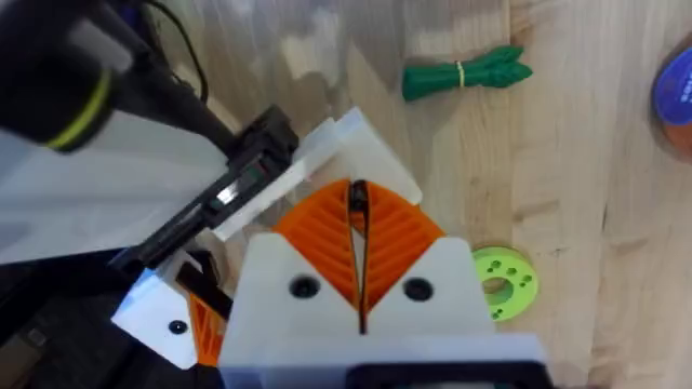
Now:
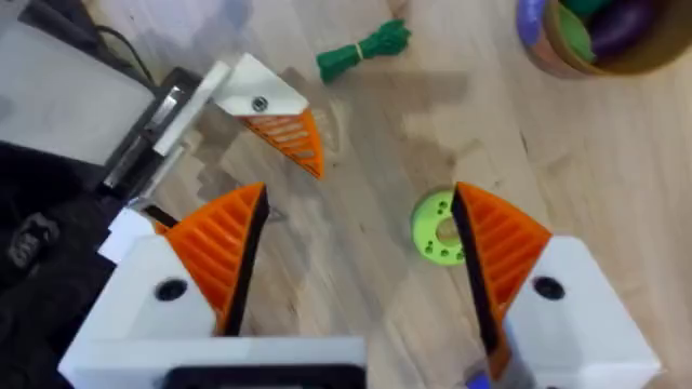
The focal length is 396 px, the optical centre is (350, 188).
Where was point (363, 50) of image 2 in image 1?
[466, 77]
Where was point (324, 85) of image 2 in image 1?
[404, 103]
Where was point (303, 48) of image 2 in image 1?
[391, 50]
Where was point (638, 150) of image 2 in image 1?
out of view
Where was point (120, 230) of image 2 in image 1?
[140, 301]
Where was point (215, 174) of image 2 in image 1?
hidden
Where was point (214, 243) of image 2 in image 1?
on the gripper
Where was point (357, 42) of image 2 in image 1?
[461, 64]
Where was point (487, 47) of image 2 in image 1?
[608, 103]
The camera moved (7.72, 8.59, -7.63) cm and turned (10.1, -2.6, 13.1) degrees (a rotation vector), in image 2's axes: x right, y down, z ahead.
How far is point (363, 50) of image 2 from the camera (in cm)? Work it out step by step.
Same point in image 1: (466, 77)
Lens distortion: small
Corrected for the turn = (466, 77) rotated by (-10.1, 2.6, -13.1) degrees = (461, 123)
Disparity in x = 461 - 363 = 98 px
Pixels from centre = 461 - 350 = 111 px
Depth = (focal length · move right - pixels from centre · move ahead) / disparity = (396 · 7.72 - 111 · (-7.63)) / 98 = (3057.12 - (-846.93)) / 98 = 3904.05 / 98 = 39.8 cm
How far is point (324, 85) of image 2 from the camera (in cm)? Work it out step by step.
Same point in image 1: (404, 103)
Lens distortion: small
Corrected for the turn = (404, 103) rotated by (-10.1, 2.6, -13.1) degrees = (408, 161)
Disparity in x = 408 - 324 = 84 px
Pixels from centre = 408 - 350 = 58 px
Depth = (focal length · move right - pixels from centre · move ahead) / disparity = (396 · 7.72 - 58 · (-7.63)) / 84 = (3057.12 - (-442.54)) / 84 = 3499.66 / 84 = 41.7 cm
